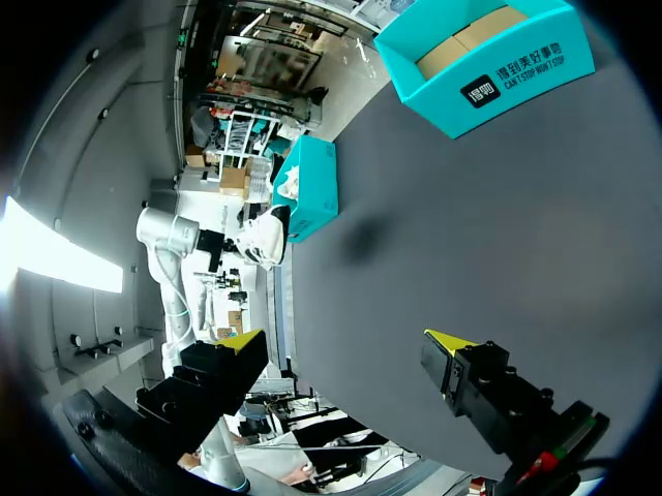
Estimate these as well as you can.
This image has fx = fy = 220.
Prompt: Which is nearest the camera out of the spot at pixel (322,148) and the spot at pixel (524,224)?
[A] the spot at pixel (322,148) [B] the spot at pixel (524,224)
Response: B

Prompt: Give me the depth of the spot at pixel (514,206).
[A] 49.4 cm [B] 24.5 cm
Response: B

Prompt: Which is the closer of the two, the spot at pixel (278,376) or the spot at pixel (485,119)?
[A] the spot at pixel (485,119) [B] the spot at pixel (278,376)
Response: A

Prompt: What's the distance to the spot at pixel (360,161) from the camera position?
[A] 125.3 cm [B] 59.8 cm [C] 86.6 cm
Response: B

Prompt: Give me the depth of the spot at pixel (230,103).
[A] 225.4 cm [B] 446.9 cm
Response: A

